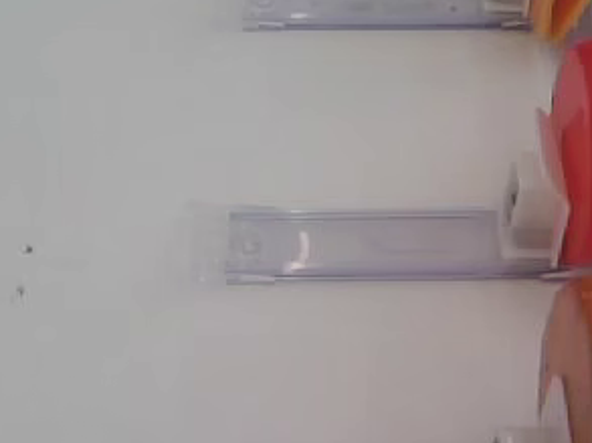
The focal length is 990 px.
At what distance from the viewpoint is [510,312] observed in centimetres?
38.2

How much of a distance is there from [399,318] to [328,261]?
4.0 centimetres

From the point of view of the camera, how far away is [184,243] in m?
0.420

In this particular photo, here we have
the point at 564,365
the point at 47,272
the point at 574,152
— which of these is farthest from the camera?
the point at 47,272

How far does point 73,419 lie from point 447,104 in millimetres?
217

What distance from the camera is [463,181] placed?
42.8cm

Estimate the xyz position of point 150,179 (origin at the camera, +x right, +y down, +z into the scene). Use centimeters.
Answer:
(-6.3, -1.8, 44.6)

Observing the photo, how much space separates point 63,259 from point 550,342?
0.689 feet

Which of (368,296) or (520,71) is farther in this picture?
(520,71)

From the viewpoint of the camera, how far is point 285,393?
0.369 metres

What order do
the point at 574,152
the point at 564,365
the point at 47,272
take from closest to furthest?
the point at 564,365
the point at 574,152
the point at 47,272

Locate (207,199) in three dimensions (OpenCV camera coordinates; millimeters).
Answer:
(-38, -9, 435)

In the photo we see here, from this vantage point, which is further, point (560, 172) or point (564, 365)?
point (560, 172)

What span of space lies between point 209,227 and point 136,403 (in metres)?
0.086

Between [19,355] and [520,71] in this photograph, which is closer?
[19,355]

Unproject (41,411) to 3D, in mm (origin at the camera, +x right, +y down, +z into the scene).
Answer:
(-94, 71, 375)

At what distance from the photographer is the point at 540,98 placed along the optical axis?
1.499 feet

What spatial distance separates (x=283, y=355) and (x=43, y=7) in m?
0.245

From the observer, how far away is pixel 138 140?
0.461 metres

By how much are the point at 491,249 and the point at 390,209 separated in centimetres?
4.8

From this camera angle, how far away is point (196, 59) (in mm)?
492

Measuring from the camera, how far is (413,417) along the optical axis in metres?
0.357

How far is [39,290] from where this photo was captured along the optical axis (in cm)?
41.1
